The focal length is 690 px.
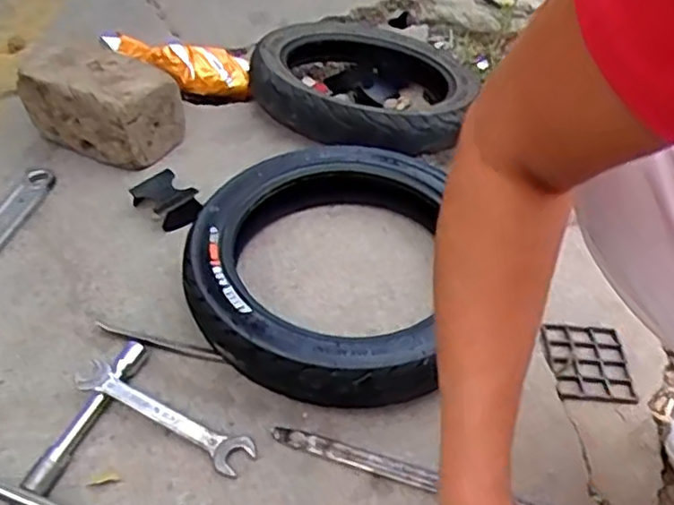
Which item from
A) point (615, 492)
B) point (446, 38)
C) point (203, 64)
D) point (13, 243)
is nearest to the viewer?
point (615, 492)

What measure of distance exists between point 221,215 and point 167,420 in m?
0.226

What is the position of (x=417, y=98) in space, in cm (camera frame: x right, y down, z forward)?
(13.4, -25.9, 115.9)

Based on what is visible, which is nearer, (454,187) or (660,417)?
(454,187)

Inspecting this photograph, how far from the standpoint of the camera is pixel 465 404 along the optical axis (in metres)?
0.397

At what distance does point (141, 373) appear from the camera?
680 millimetres

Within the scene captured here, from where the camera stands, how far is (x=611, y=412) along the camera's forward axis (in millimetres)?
693

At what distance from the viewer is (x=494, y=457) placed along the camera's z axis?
394 millimetres

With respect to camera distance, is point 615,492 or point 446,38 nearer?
point 615,492

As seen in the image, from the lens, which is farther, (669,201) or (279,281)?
(279,281)

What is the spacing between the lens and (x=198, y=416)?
2.167 feet

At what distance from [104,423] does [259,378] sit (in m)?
0.153

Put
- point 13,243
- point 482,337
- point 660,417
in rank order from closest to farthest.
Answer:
point 482,337 < point 660,417 < point 13,243

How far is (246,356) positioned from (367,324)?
0.156m

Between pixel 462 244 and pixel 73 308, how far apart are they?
1.654 ft

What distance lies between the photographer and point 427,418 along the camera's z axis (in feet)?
2.164

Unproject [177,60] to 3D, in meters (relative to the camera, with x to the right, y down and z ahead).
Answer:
(-0.229, -0.275, 0.989)

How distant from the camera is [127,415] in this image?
0.656 meters

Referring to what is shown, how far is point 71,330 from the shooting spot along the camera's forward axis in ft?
2.356

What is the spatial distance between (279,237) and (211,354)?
17.8 centimetres

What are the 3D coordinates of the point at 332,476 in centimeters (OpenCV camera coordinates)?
(-0.4, 20.5, 63.0)

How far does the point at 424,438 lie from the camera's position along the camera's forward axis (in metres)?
0.645

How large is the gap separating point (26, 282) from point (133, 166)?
0.206 meters
